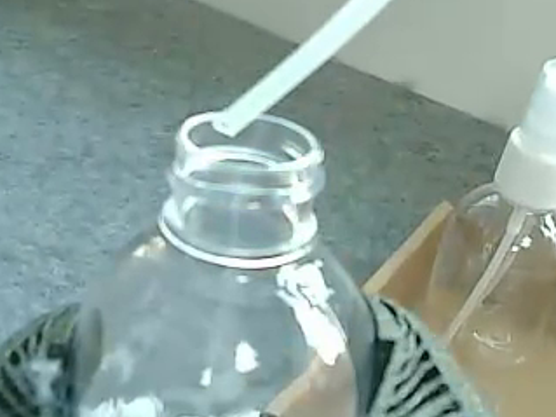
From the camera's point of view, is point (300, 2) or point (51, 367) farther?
point (300, 2)

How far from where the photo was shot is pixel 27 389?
3.99 inches

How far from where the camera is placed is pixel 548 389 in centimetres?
31.5

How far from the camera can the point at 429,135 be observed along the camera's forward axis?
1.552 ft

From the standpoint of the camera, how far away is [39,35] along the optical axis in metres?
0.514

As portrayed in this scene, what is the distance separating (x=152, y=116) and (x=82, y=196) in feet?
0.289

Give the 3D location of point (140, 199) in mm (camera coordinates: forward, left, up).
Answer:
(381, 67, 4)

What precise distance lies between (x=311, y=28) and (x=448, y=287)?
0.992 feet

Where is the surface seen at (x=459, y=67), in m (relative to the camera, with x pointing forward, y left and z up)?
(0.494, -0.113, 0.089)

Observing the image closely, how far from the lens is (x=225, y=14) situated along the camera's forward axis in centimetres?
58.2

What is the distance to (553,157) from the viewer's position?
0.229m

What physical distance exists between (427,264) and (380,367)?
0.231 metres

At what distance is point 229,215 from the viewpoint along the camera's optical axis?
9.9 centimetres

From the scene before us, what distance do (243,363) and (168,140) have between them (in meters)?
0.333

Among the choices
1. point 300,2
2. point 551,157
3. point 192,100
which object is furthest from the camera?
point 300,2

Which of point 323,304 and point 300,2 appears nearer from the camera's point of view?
point 323,304

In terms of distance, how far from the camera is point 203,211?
3.91 inches

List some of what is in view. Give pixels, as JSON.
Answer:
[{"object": "clear bottle", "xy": [227, 325]}]
